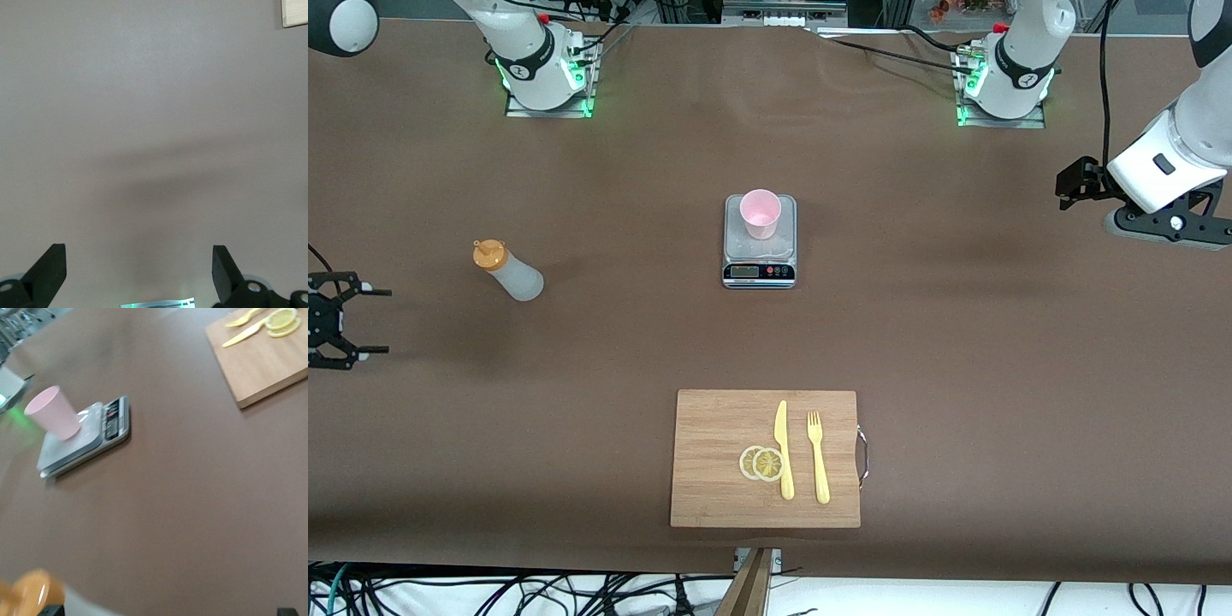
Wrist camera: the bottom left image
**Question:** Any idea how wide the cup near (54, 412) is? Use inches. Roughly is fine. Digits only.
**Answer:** 3

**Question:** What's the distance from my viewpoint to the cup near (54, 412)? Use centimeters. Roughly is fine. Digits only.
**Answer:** 66

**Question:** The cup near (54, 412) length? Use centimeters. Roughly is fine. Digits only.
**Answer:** 10

